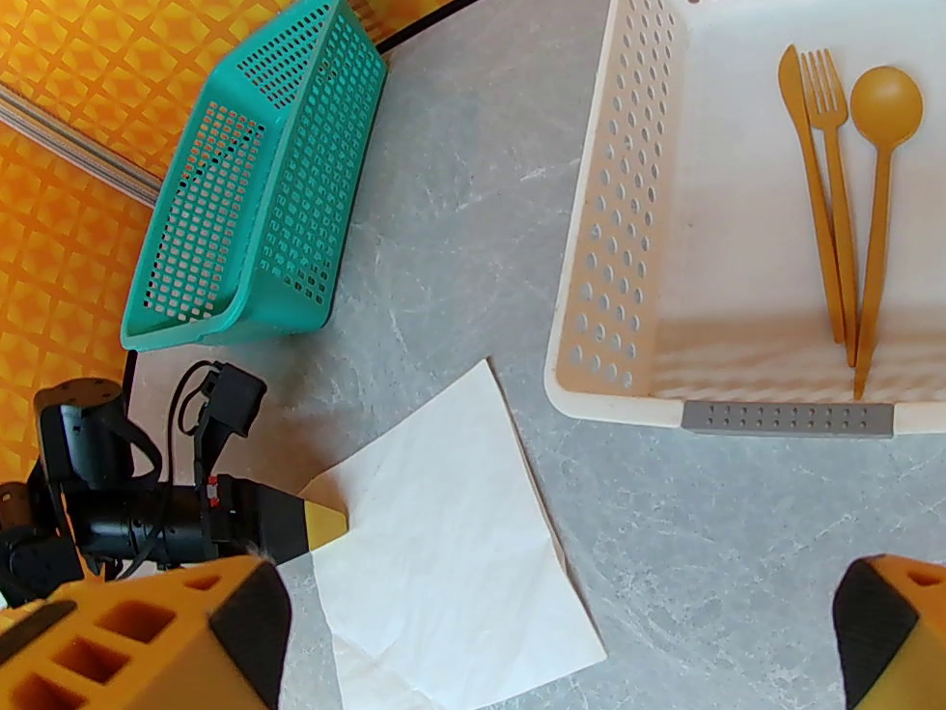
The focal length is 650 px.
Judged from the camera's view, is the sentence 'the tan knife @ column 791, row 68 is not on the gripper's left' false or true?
true
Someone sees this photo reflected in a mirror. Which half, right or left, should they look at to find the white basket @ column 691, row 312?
left
